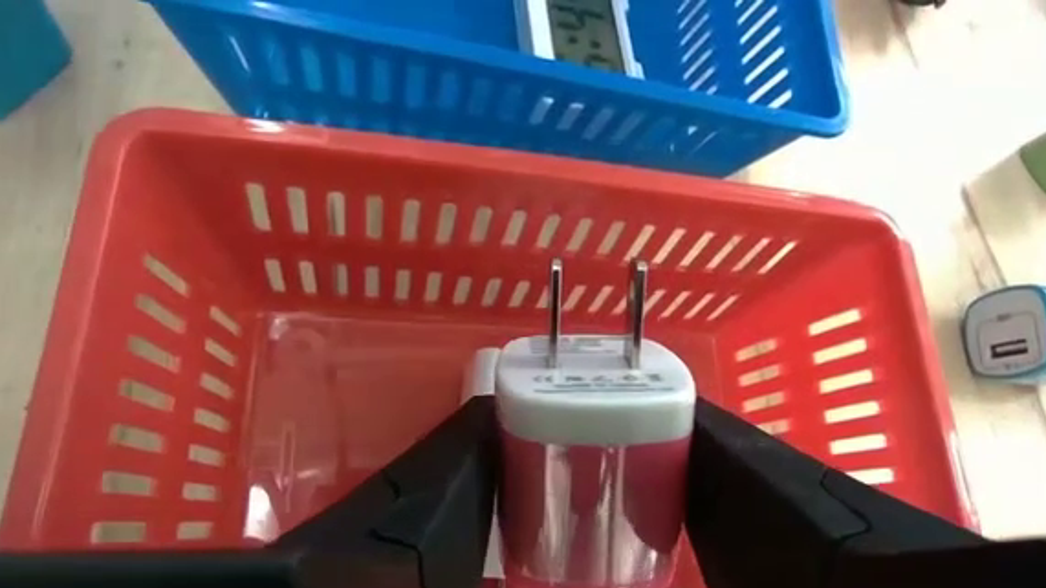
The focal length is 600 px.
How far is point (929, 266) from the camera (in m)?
0.211
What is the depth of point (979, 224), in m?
0.225
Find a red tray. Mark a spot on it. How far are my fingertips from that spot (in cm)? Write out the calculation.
Where the fingertips would meet: pixel (596, 425), depth ≈ 10.9 cm
Red tray: pixel (196, 218), depth ≈ 10.9 cm
Forward = object depth − fingertip depth = 10.9 − 10.9 = 0.0 cm
Right of the fingertips ≈ -7.3 cm
Down from the fingertips ≈ -3.8 cm
Total distance = √(forward² + right² + down²) = √(0.0² + (-7.3)² + (-3.8)²) = 8.2 cm
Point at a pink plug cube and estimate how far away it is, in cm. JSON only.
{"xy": [594, 466], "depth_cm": 8.5}
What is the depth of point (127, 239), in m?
0.090
